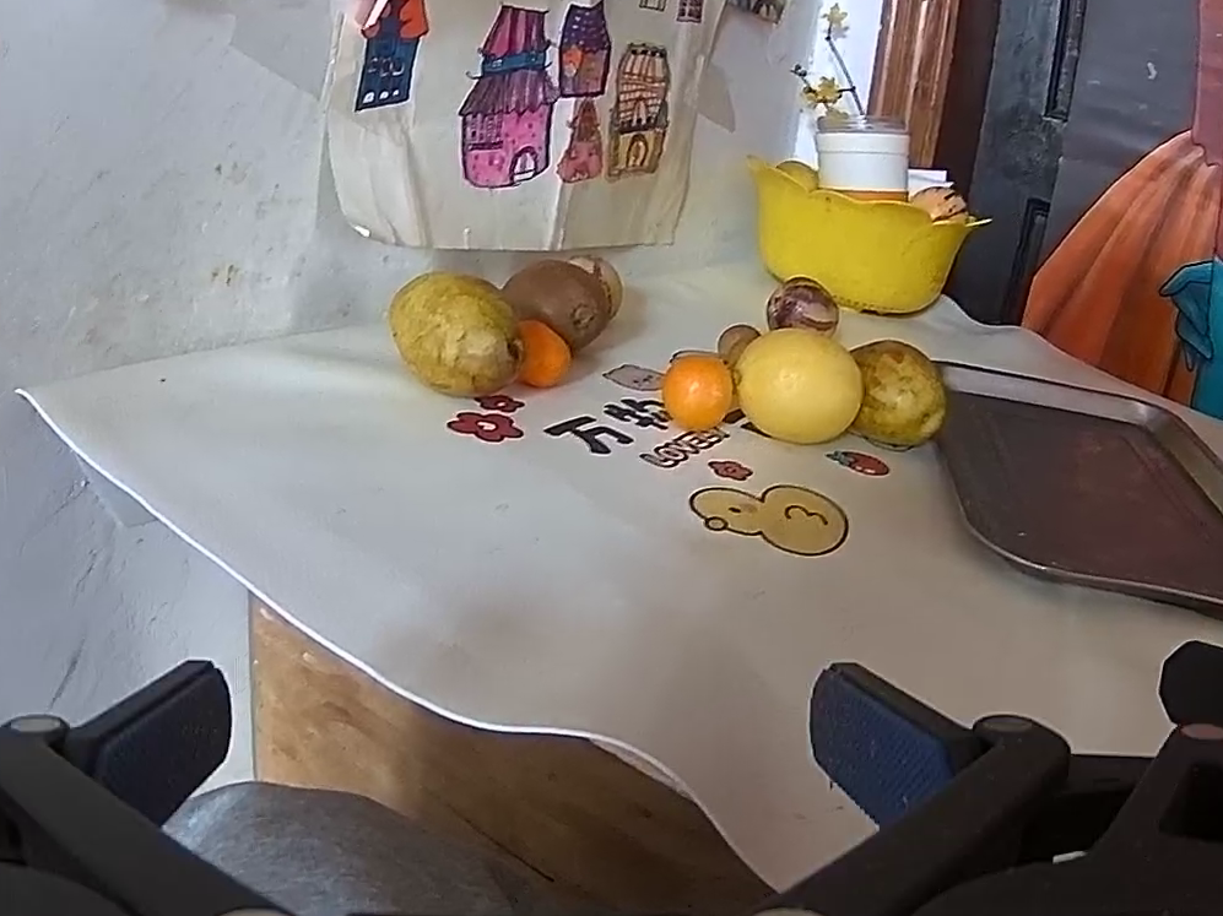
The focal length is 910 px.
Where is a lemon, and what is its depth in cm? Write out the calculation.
Position in the image: (801, 388)
Edges: (798, 328), (798, 443)
Size in the image = 443 − 328 = 115 px
Physical size ≈ 5.3 cm
Depth = focal length × physical size ÷ size in the image = 910 × 5.3 ÷ 115 = 41.9 cm
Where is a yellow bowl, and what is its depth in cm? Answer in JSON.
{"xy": [876, 254], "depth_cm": 66.4}
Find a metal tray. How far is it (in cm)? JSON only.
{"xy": [1087, 487], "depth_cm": 41.6}
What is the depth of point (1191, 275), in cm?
81.2
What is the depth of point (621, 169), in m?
0.61
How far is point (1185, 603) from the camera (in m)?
0.30
